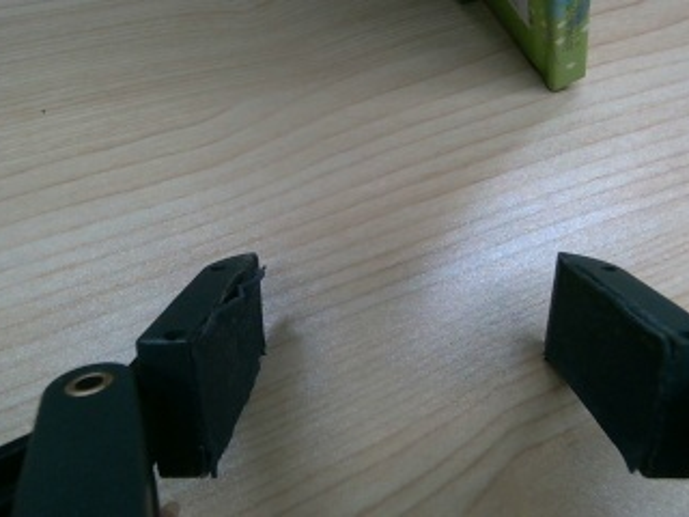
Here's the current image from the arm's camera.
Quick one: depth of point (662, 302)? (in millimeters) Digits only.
64
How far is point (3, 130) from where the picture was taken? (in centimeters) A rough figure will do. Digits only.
14
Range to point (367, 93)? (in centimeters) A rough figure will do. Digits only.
14
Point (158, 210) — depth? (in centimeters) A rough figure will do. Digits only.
12
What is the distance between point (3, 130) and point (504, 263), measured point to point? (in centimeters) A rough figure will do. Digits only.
15
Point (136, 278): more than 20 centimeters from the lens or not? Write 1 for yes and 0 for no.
0
